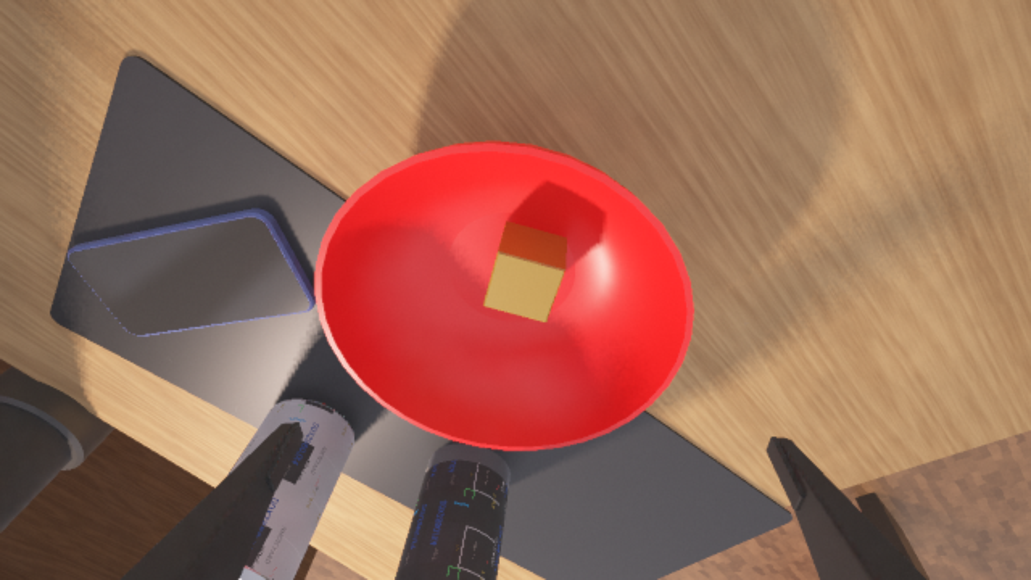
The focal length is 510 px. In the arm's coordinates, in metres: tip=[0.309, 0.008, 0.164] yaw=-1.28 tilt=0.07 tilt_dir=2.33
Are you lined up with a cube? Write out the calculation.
Cube: pixel (527, 271)
Going straight down, the gripper lands at: (555, 184)
Error right in the image ≈ -0.010 m
Error up in the image ≈ -0.034 m
Image right, in the arm's axes = (cos(yaw), sin(yaw)) = (cos(-1.28), sin(-1.28)) = (0.287, -0.958)
Image up, in the arm's axes = (-sin(yaw), cos(yaw)) = (0.958, 0.287)
Move = error right * image right + error up * image up = -0.010 * (0.287, -0.958) + (-0.034) * (0.958, 0.287) = (-0.035, 0.000) m
Goal = tip + move = (0.309, 0.008) + (-0.035, 0.000) = (0.274, 0.008) m
Distance to move = sqrt((-0.035)^2 + 0.000^2) = 0.035 m
Lined up (within 0.02 m)? 0.035 >= 0.02, so no
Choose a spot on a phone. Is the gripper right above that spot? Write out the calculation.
Phone: pixel (197, 274)
Going straight down, the gripper lands at: (555, 184)
Error right in the image ≈ -0.211 m
Error up in the image ≈ -0.067 m
Image right, in the arm's axes = (cos(yaw), sin(yaw)) = (cos(-1.28), sin(-1.28)) = (0.287, -0.958)
Image up, in the arm's axes = (-sin(yaw), cos(yaw)) = (0.958, 0.287)
Move = error right * image right + error up * image up = -0.211 * (0.287, -0.958) + (-0.067) * (0.958, 0.287) = (-0.125, 0.183) m
Goal = tip + move = (0.309, 0.008) + (-0.125, 0.183) = (0.184, 0.191) m
Distance to move = sqrt((-0.125)^2 + 0.183^2) = 0.222 m
Lined up (within 0.02 m)? 0.222 >= 0.02, so no
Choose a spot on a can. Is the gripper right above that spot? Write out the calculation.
Can: pixel (298, 485)
Going straight down, the gripper lands at: (555, 184)
Error right in the image ≈ -0.150 m
Error up in the image ≈ -0.185 m
Image right, in the arm's axes = (cos(yaw), sin(yaw)) = (cos(-1.28), sin(-1.28)) = (0.287, -0.958)
Image up, in the arm's axes = (-sin(yaw), cos(yaw)) = (0.958, 0.287)
Move = error right * image right + error up * image up = -0.150 * (0.287, -0.958) + (-0.185) * (0.958, 0.287) = (-0.220, 0.091) m
Goal = tip + move = (0.309, 0.008) + (-0.220, 0.091) = (0.089, 0.099) m
Distance to move = sqrt((-0.220)^2 + 0.091^2) = 0.238 m
Lined up (within 0.02 m)? 0.238 >= 0.02, so no
